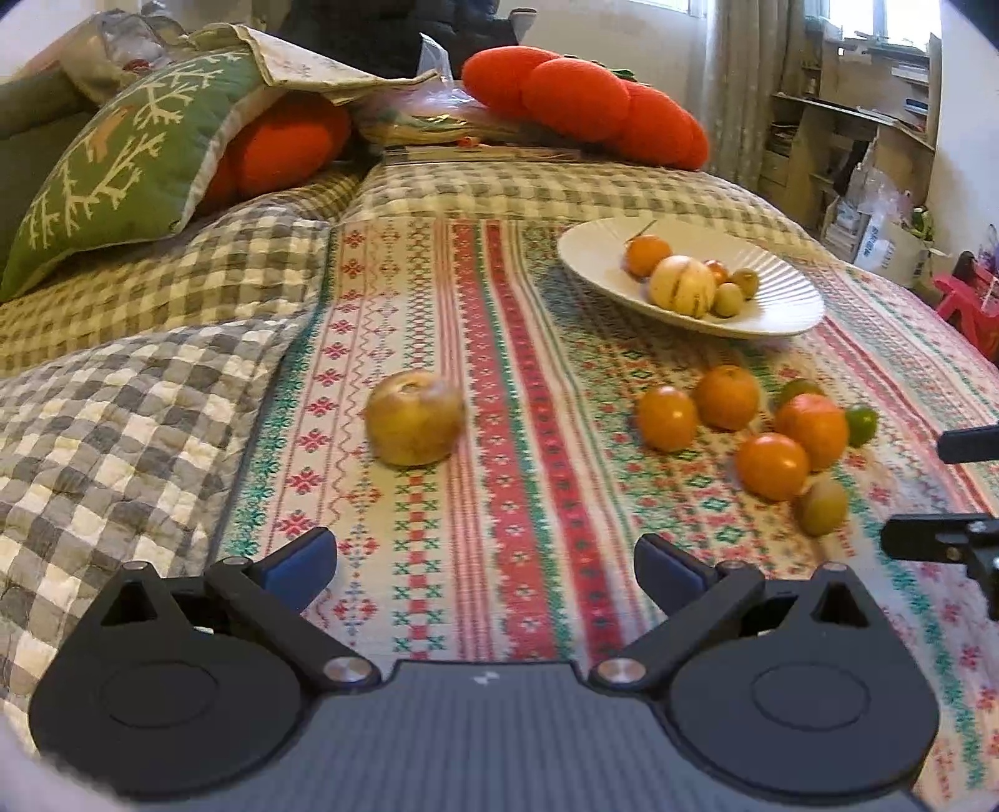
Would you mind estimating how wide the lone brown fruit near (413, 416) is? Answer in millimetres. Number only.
47
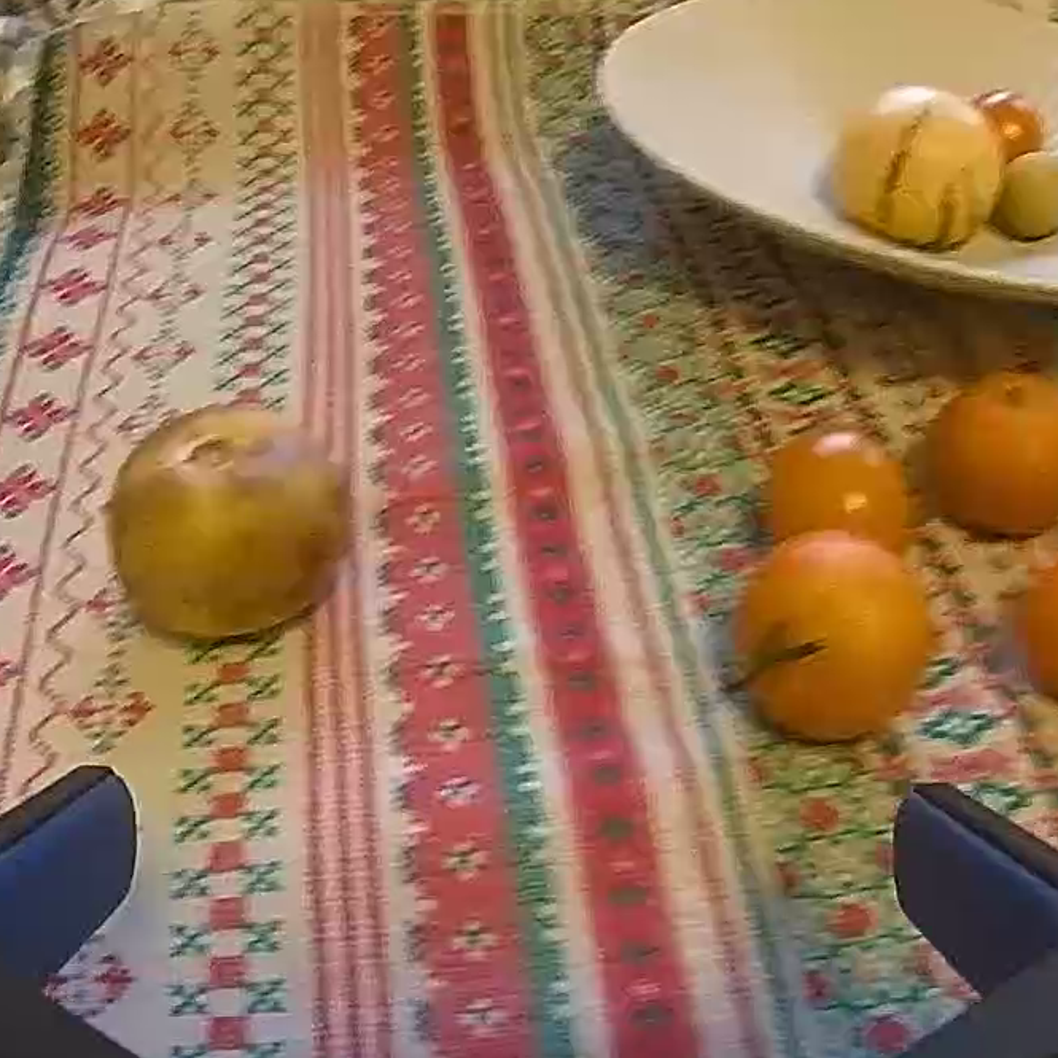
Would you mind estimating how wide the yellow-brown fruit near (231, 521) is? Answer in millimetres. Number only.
48
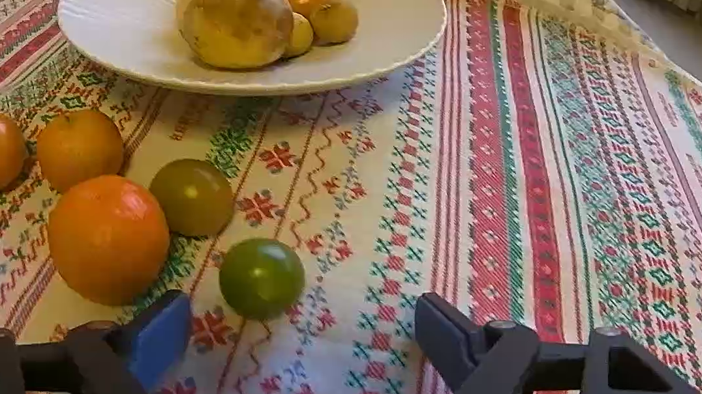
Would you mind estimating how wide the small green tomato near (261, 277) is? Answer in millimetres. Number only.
28
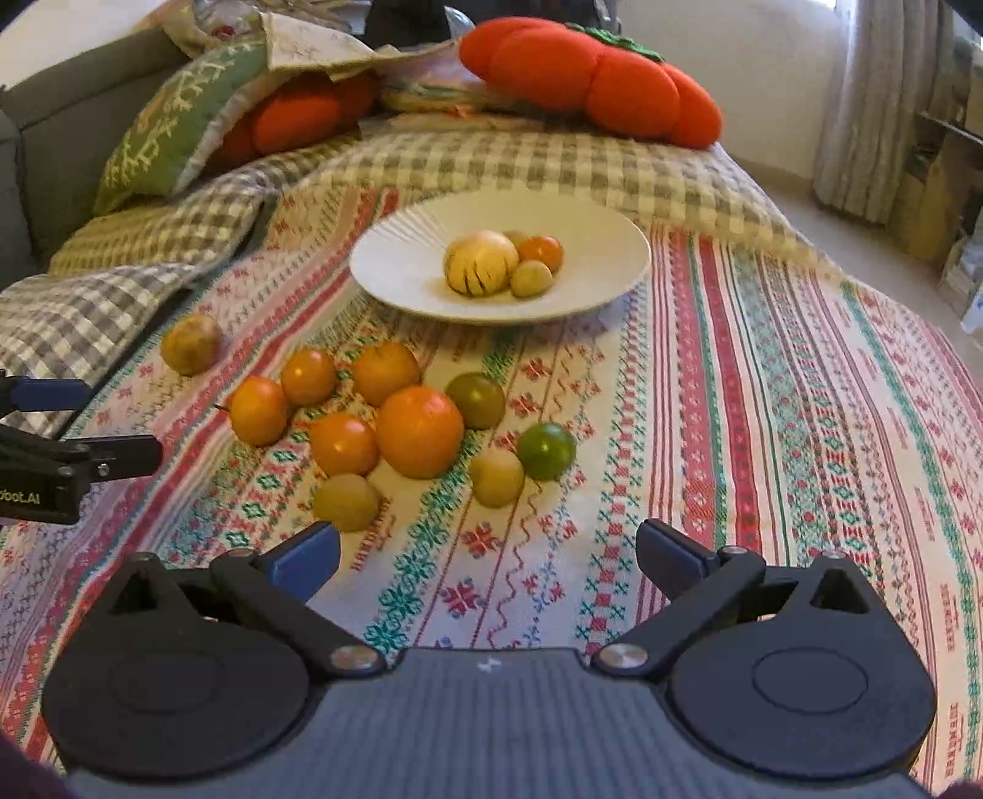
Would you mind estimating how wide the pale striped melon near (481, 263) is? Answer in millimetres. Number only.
54
